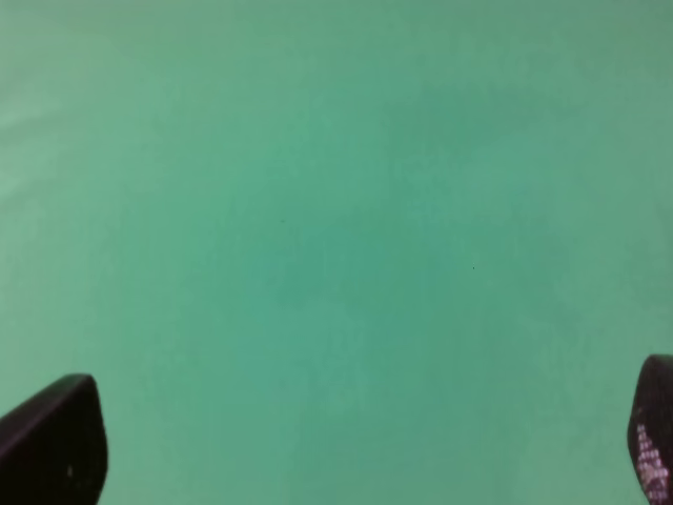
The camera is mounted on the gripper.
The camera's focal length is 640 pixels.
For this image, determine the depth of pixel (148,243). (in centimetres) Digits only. 38
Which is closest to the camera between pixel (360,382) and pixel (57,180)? pixel (360,382)
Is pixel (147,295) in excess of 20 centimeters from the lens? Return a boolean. True
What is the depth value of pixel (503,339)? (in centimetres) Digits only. 35
